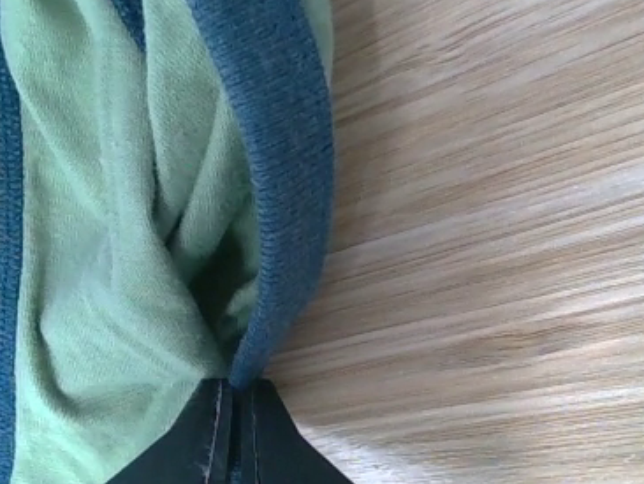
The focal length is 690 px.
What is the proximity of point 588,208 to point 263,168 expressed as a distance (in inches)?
2.05

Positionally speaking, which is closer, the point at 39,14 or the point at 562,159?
the point at 562,159

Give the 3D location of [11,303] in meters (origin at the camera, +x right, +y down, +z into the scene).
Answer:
(-0.074, 0.014, 0.156)

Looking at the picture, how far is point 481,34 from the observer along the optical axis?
0.375 ft

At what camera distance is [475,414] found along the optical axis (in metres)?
0.129

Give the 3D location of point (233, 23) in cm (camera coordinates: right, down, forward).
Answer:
(-1.4, -3.4, 11.2)

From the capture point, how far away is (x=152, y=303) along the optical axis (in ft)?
0.432

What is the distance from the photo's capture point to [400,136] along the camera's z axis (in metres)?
0.123

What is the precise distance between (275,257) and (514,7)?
0.054 meters

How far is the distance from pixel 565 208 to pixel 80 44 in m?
0.096

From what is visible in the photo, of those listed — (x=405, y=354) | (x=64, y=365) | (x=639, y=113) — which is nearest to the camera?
(x=639, y=113)

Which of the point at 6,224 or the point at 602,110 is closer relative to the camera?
the point at 602,110

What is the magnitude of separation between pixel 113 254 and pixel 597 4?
3.72 inches

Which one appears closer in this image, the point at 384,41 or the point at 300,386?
the point at 384,41

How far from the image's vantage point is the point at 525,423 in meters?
0.125

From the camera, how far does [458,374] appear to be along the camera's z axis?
12.8 cm

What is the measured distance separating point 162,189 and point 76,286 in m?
0.036

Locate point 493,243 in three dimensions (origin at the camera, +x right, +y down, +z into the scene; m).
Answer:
(0.029, 0.001, 0.121)

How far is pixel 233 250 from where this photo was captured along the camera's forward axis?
0.134 m

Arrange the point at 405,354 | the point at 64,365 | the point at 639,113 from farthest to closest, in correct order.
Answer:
1. the point at 64,365
2. the point at 405,354
3. the point at 639,113

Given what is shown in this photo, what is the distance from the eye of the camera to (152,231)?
0.130 m

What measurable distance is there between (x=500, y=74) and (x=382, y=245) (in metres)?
0.035

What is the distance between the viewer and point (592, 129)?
11.1 cm
